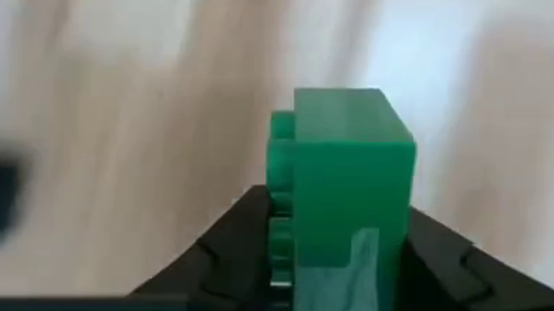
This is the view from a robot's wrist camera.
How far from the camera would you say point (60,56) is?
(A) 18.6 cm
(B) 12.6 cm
(B)
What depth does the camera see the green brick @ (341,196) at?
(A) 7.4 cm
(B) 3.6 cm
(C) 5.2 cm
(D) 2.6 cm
(A)
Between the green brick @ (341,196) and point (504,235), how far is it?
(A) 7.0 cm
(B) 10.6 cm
(B)
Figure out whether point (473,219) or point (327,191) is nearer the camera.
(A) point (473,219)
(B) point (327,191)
(B)
